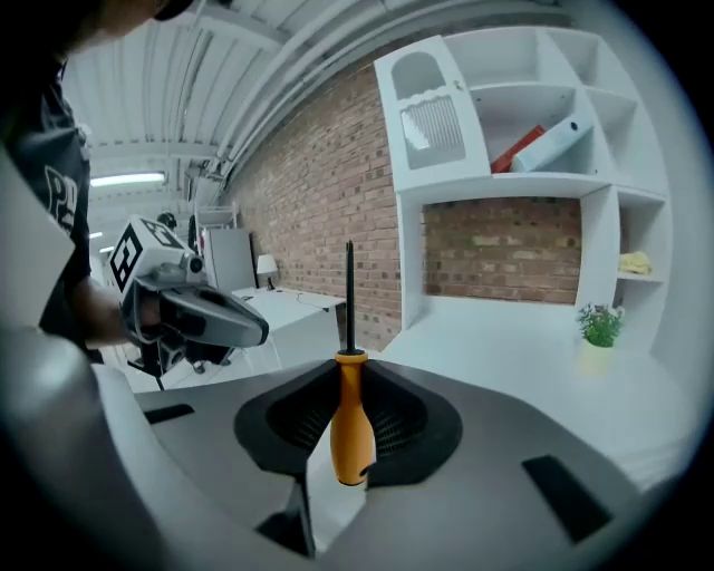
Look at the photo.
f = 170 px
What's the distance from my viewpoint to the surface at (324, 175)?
Roughly 111.0 centimetres

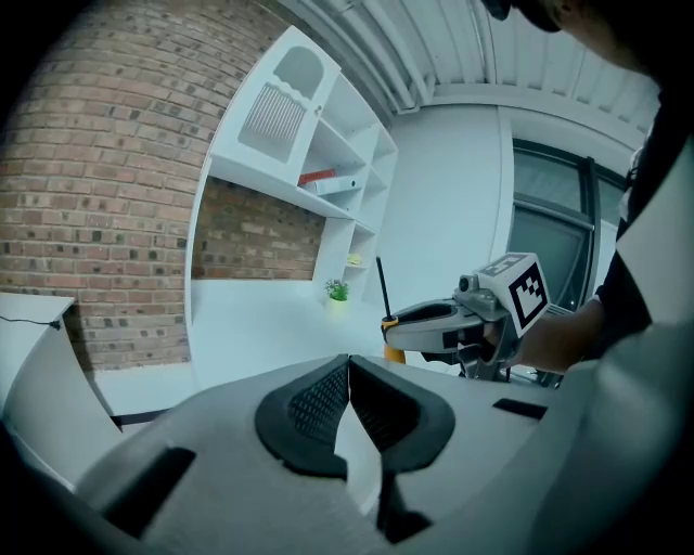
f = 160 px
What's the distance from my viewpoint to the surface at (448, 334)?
Roughly 14.4 centimetres

